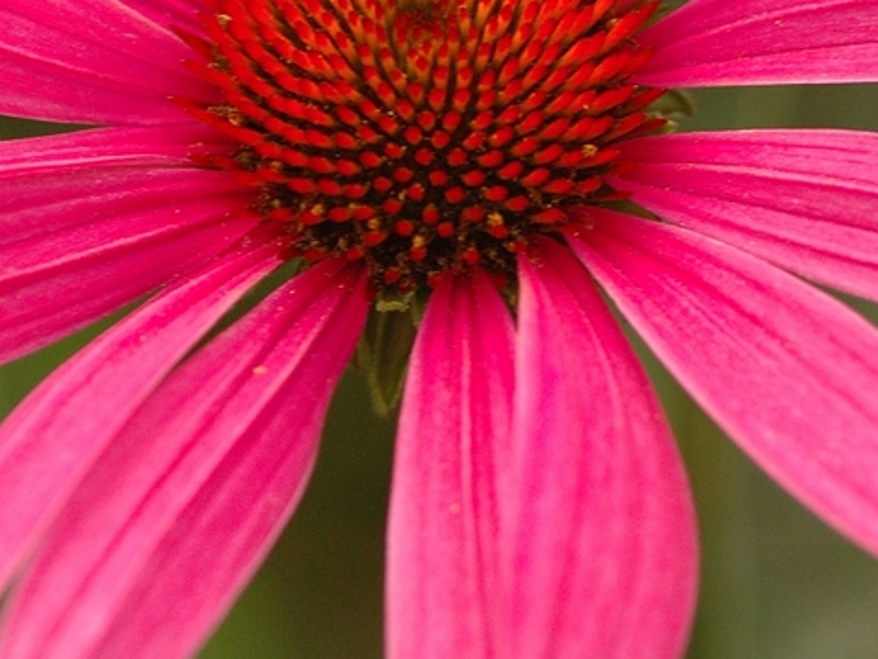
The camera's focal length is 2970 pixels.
### What's the distance from my viewpoint to the spiky disc floret?
Approx. 18.9 cm.

### What's the spatial distance between point (145, 99) and the spiky disc floret seen at (420, 65)?
Approx. 1.9 cm.

### What distance separates point (145, 99) from the camera?
Approx. 19.5 cm.

### what depth is point (372, 169) at
Approx. 18.6 cm.

### What's the distance to point (817, 219) from the camera position?
Approx. 17.3 cm.

### Give me the range from the camera to point (574, 43).
Approx. 18.8 cm.

### How far is it from point (817, 219) over to point (372, 169)?
Approx. 2.9 cm.

